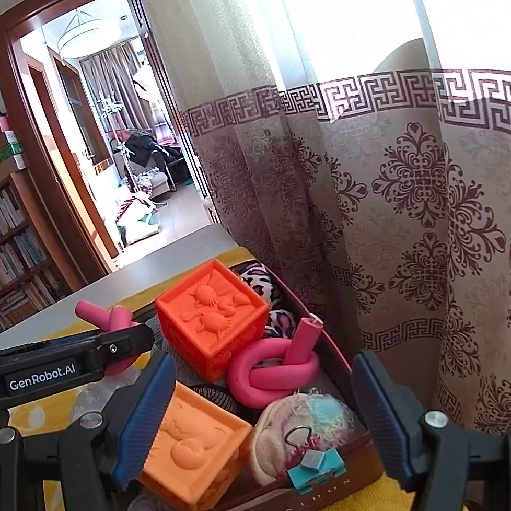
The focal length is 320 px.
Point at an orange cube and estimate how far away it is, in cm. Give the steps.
Pixel: (212, 313)
Edges: (179, 282), (241, 347)
Span in the image = sqrt((241 - 179)^2 + (347 - 282)^2) = 90 px
True span ≈ 5.8 cm
Distance = focal length * true span / span in the image = 320 * 5.8 / 90 = 20.6 cm
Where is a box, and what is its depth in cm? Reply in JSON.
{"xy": [276, 504], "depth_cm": 13.2}
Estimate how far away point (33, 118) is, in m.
1.30
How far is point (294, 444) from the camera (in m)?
0.15
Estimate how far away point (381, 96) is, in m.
0.33
